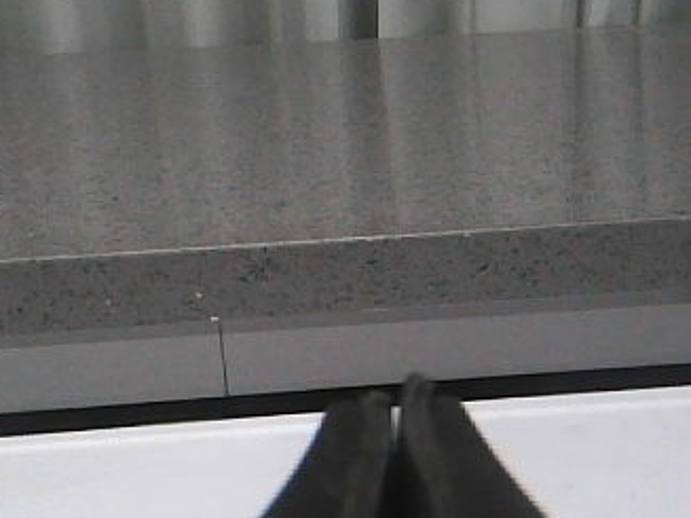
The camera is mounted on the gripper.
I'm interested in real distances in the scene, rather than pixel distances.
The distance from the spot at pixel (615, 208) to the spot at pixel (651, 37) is 22.4 inches.
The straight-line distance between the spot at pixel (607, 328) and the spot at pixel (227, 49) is 27.0 inches.
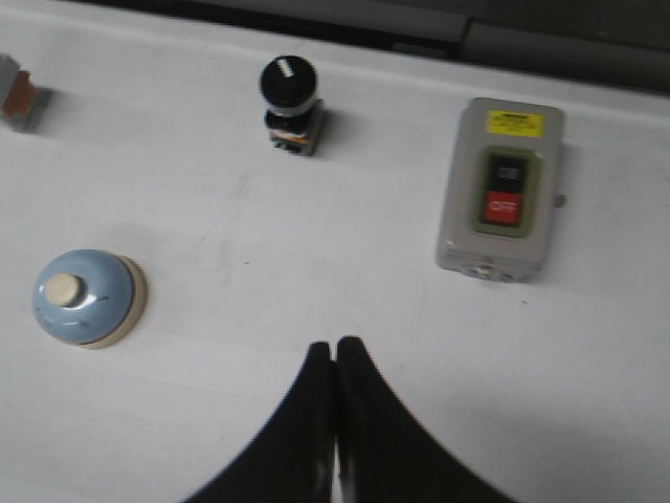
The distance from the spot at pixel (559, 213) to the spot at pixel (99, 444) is 13.0 inches.
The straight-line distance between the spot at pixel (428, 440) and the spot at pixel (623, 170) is 13.6 inches.
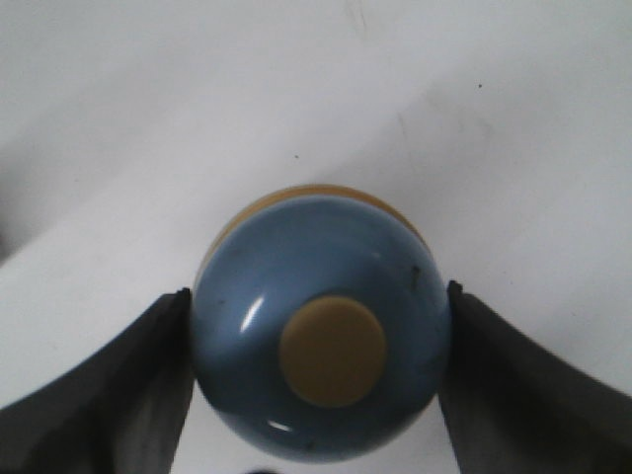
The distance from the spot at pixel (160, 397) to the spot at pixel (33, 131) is 5.5 inches.
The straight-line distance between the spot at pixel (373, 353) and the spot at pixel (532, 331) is 4.7 inches.
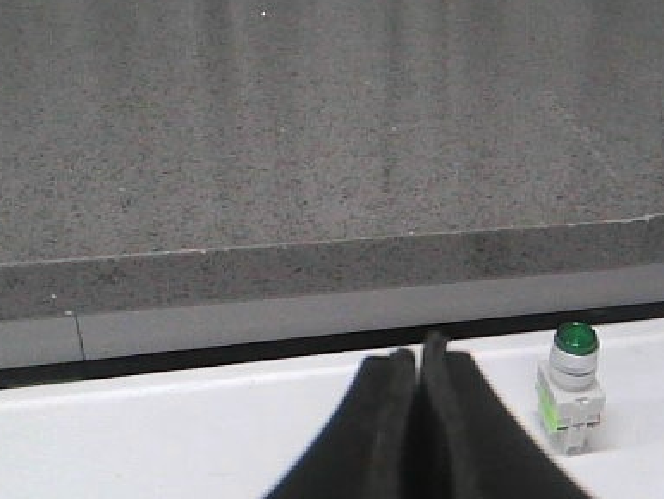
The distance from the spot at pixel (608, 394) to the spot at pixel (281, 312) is 8.8 inches.
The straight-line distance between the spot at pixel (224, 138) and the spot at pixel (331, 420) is 22.1 inches.
